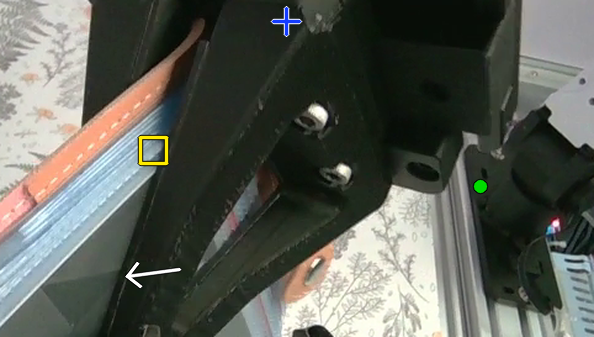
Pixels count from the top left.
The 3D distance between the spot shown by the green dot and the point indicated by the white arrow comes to 57 centimetres.
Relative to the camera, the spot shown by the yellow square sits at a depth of 10 centimetres.
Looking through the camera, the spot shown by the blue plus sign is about 9 centimetres away.
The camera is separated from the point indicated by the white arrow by 10 centimetres.
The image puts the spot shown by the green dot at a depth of 62 centimetres.
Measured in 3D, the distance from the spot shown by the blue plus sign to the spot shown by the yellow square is 3 centimetres.
